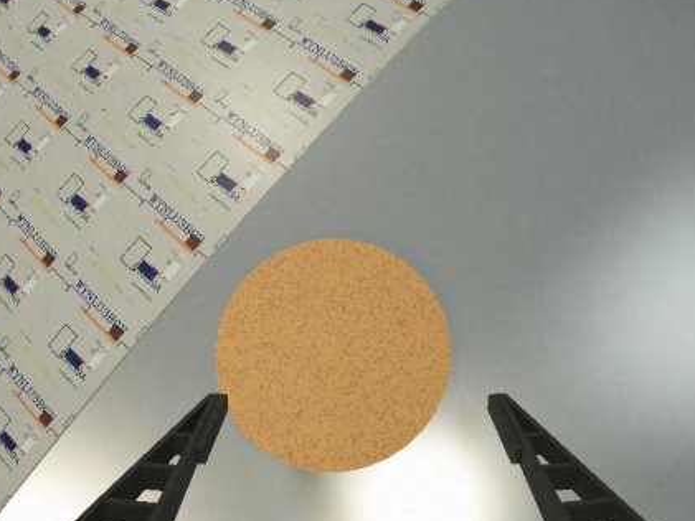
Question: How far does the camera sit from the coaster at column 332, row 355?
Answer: 24.4 cm

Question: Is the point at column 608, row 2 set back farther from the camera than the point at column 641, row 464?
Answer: yes

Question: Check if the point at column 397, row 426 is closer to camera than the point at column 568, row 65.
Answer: yes

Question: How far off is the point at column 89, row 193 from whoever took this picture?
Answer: 96.5 cm

